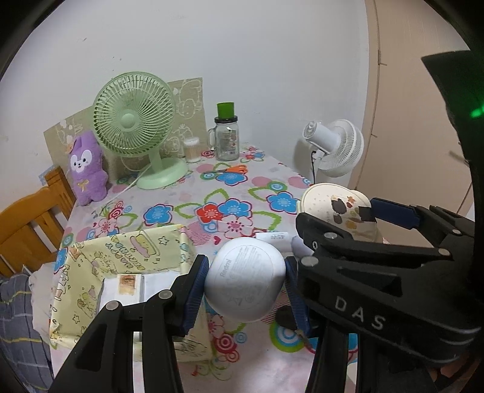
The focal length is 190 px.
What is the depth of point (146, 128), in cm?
34.2
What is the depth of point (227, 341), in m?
0.196
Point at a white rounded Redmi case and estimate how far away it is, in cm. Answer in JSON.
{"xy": [245, 279], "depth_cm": 9.9}
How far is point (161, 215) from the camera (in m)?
0.385
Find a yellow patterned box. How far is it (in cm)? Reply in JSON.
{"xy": [126, 251], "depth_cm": 22.2}
